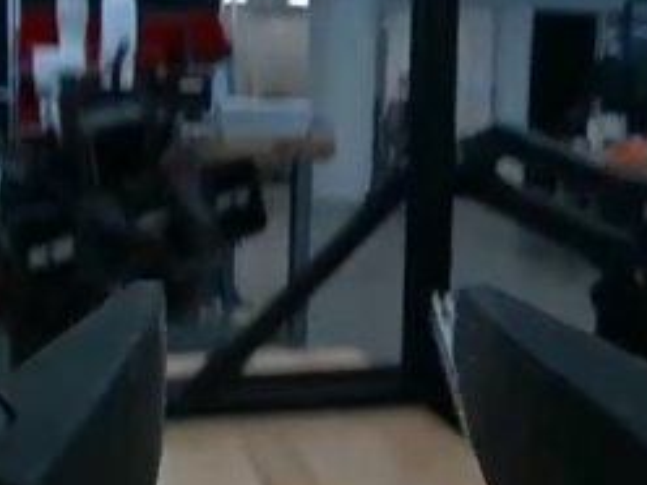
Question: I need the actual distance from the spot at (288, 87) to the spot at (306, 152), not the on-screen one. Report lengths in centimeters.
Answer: 259.3 centimeters

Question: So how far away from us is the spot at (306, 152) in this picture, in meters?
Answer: 2.498 meters

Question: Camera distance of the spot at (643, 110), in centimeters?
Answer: 527.3 centimeters

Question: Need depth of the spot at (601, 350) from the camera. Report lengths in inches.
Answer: 3.5 inches

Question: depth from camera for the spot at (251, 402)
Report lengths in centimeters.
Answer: 78.8 centimeters

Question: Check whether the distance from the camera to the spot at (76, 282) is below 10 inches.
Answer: no

